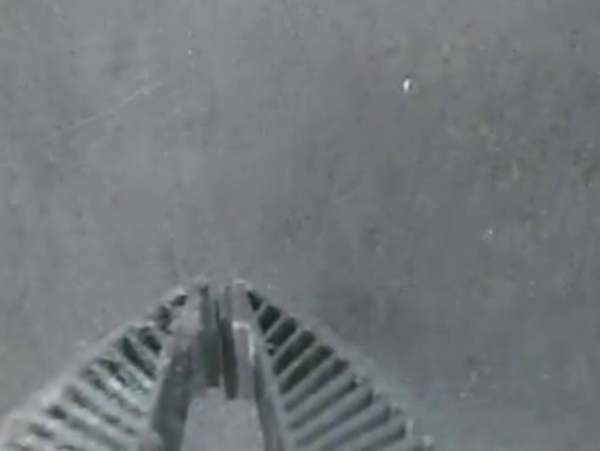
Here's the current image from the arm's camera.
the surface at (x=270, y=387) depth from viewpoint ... 101 mm
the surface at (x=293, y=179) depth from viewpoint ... 138 mm
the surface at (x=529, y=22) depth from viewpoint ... 132 mm
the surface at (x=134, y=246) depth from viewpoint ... 142 mm
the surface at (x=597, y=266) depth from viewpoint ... 134 mm
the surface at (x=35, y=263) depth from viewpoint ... 144 mm
